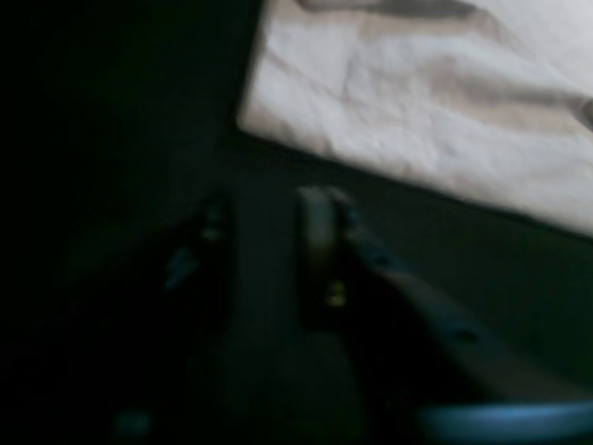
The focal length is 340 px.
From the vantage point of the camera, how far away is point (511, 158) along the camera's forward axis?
0.752ft

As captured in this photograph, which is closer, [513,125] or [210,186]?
[210,186]

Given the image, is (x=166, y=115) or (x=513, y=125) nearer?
(x=166, y=115)

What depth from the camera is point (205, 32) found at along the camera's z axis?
166mm

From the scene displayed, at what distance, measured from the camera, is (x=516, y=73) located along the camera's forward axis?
0.785 feet

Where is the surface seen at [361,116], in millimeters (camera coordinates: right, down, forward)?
(36, -59, 192)

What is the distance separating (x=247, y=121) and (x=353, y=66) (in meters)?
0.073

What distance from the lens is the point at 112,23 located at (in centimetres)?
15.0

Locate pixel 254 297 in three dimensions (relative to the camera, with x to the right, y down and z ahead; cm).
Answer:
(-2.1, 3.6, 16.0)

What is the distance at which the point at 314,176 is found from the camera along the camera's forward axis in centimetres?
17.7

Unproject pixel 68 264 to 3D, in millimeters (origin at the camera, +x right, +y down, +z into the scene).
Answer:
(-95, 17, 133)

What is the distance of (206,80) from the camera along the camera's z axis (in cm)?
16.3

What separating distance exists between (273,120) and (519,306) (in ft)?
0.619

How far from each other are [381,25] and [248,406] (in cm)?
22.1

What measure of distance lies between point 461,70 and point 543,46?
0.274 ft

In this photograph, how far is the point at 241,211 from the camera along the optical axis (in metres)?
0.162

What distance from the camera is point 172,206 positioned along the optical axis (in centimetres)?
15.0

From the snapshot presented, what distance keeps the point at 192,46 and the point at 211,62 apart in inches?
0.46

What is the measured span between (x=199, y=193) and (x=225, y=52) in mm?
74

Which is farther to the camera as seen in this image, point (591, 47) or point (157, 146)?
point (591, 47)

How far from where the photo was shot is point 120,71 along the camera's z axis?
0.149 m
